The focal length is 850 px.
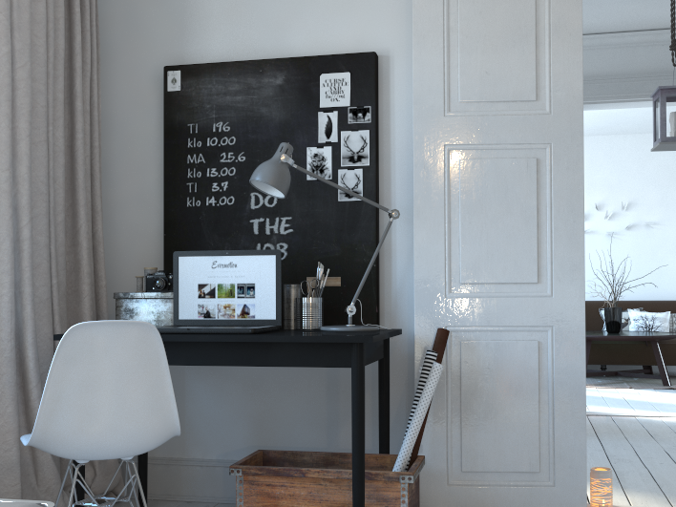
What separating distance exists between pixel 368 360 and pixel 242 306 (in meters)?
0.60

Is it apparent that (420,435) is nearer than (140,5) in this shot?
Yes

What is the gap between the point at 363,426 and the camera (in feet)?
9.21

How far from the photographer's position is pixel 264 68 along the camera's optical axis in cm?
366

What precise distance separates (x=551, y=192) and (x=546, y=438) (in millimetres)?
966

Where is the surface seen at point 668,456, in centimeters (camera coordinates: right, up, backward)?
(182, -112, -463)

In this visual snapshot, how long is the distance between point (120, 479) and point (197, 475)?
1.07 feet

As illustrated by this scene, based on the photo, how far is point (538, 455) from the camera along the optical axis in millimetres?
3280

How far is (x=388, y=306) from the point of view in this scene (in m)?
3.54

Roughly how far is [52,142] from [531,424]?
2.19m

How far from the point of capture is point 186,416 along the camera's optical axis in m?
3.72

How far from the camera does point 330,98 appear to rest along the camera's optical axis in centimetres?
358

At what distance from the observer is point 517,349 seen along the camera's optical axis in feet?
10.8

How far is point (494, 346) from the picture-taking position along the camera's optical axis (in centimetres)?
331

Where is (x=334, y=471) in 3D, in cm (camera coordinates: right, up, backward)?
(-1, -76, -293)

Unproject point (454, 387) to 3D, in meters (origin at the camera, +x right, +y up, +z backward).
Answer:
(0.46, -0.53, -3.32)

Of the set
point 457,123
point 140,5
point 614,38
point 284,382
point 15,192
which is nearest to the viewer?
point 15,192

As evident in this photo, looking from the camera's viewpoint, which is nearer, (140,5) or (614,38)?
(140,5)

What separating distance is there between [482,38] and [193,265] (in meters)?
1.45

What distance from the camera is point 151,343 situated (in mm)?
2474

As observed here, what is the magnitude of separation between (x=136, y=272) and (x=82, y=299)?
0.36 meters

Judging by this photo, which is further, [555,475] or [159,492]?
[159,492]

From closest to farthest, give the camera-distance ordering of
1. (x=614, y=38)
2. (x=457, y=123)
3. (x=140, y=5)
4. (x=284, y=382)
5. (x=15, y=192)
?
(x=15, y=192), (x=457, y=123), (x=284, y=382), (x=140, y=5), (x=614, y=38)
